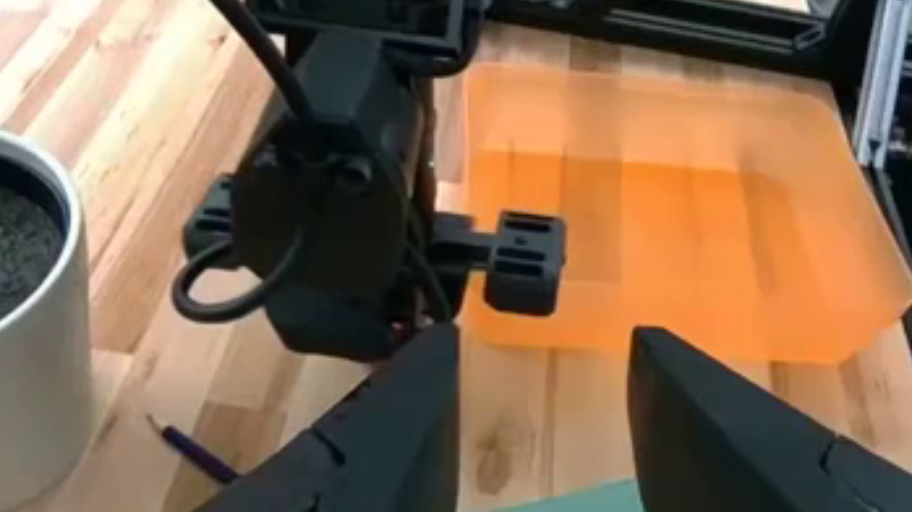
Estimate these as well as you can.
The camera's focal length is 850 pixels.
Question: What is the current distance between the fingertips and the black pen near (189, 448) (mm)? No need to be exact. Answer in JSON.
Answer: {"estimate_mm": 357}

